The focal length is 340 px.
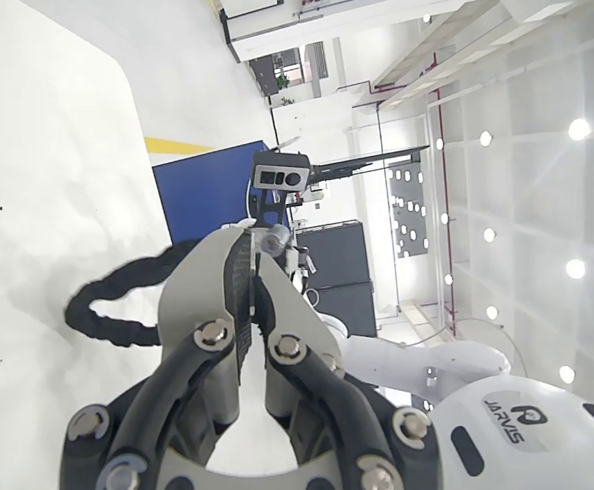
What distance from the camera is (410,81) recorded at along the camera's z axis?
735.9 centimetres

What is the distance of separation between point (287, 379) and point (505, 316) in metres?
6.774

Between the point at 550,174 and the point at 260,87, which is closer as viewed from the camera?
the point at 550,174

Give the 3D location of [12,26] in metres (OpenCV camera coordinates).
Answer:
(-0.313, -0.246, 0.323)

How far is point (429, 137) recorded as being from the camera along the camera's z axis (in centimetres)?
738.4

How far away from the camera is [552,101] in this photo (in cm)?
454.0

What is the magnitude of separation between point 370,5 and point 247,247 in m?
5.549

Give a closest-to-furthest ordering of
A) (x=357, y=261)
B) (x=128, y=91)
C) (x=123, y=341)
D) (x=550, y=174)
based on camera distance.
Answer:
(x=123, y=341) < (x=128, y=91) < (x=357, y=261) < (x=550, y=174)

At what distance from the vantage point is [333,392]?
3.04 inches

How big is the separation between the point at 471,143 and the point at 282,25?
3804 millimetres

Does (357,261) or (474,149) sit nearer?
(357,261)

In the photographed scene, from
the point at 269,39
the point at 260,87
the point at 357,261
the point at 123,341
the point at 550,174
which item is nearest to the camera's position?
the point at 123,341

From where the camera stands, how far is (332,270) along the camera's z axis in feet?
14.042

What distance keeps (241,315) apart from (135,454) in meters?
0.061

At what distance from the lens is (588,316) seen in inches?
170.71

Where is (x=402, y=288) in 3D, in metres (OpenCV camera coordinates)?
(2.208, 0.924, 7.308)

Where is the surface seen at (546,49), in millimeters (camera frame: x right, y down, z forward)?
(3211, -2514, 4535)

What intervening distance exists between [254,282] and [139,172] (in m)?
0.551

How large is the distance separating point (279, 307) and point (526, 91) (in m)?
6.200

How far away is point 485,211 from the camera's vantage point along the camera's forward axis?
6.053 meters

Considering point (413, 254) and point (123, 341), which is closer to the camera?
point (123, 341)

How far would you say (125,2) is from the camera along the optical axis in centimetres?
198.9

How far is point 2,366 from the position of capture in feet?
0.802
